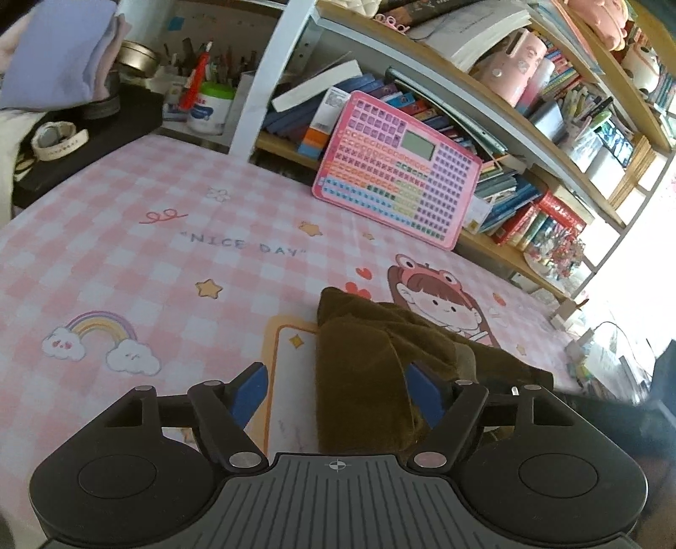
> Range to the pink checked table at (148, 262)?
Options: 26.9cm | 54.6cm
26.9cm
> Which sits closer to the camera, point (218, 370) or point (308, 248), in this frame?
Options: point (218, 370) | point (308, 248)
point (218, 370)
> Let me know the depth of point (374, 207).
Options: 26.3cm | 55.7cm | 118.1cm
55.7cm
